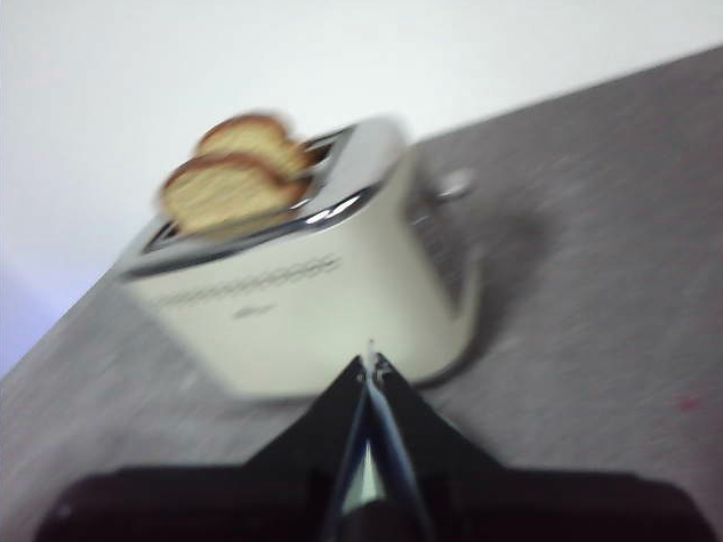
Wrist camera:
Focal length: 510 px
In terms of depth, which comes first from the camera: the toaster @ [291, 293] or pixel [199, 326]?
1: the toaster @ [291, 293] 2: pixel [199, 326]
-> 1
Compare the depth of pixel [267, 90] and the bread @ [223, 189]; which is closer to the camera?
1: the bread @ [223, 189] 2: pixel [267, 90]
-> 1
how far past pixel [117, 410] is pixel [72, 366], depth-wise
1: 21.3 centimetres 2: 30.6 centimetres 3: 14.9 centimetres
-> 3
I want to know how far pixel [595, 203] is from the camera.
1: 75.3 centimetres 2: 49.0 centimetres 3: 31.8 centimetres
-> 2
